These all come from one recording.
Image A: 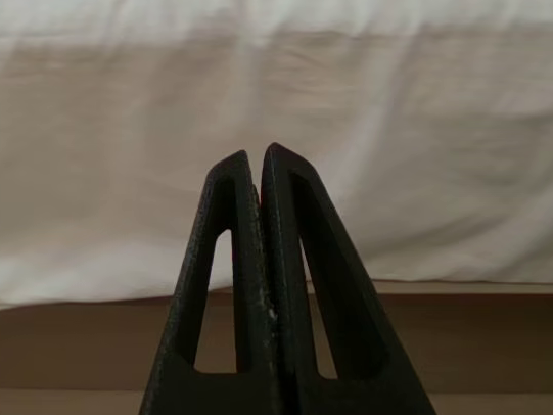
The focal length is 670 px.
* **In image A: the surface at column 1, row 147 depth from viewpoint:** 46.0cm
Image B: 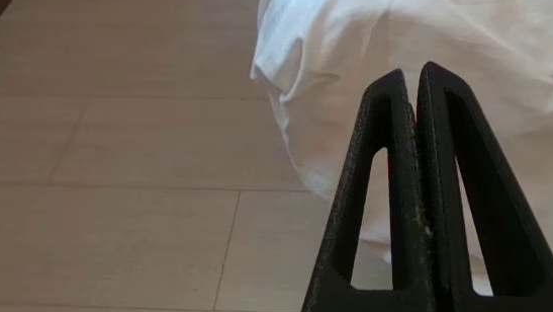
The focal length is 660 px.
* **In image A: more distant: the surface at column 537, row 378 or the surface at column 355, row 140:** The surface at column 537, row 378
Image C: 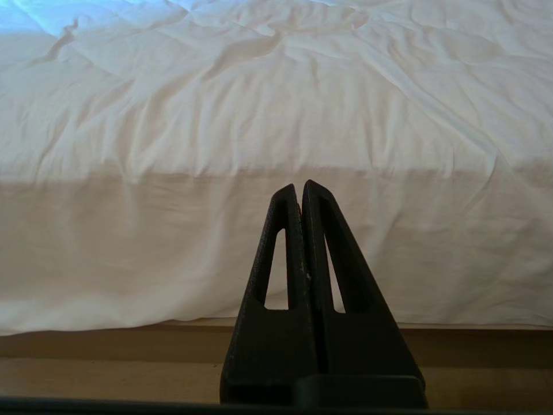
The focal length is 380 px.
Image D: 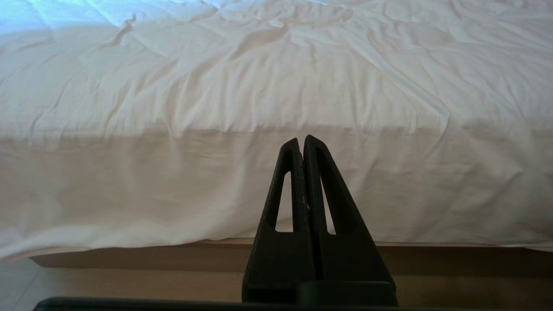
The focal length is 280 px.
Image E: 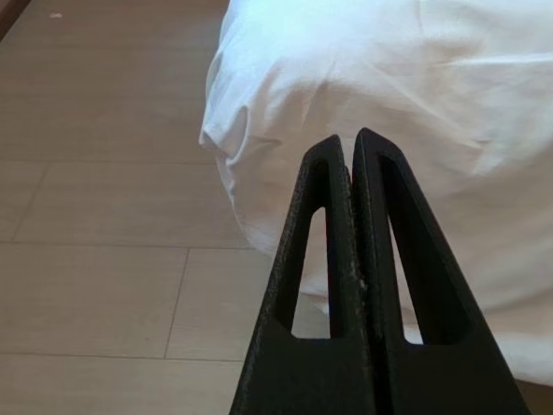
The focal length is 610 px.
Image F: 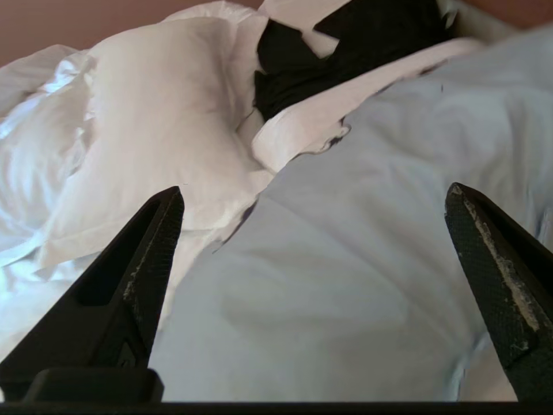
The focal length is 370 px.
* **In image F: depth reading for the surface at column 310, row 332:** 20.5cm
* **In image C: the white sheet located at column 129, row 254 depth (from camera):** 41.0cm
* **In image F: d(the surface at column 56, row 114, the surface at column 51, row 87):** 61.8cm
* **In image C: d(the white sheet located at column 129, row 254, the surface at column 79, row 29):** 37.5cm
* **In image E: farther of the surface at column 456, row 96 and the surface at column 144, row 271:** The surface at column 144, row 271
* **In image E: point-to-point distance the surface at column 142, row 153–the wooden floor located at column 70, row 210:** 17.5cm
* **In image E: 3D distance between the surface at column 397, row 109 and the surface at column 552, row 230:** 14.7cm
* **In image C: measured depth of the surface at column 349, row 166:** 35.4cm
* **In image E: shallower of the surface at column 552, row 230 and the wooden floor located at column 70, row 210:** The surface at column 552, row 230
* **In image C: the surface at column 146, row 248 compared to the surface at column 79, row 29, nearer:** The surface at column 146, row 248
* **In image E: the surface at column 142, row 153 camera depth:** 115.8cm
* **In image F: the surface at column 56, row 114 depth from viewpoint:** 87.7cm
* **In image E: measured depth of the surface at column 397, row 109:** 38.1cm
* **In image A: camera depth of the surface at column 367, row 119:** 45.7cm
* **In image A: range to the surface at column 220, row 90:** 44.3cm
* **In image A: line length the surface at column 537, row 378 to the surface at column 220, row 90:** 61.3cm
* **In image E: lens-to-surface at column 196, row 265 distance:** 97.1cm
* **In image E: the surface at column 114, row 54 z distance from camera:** 139.4cm
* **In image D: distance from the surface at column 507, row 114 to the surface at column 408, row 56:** 14.9cm
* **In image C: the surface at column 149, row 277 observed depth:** 42.7cm
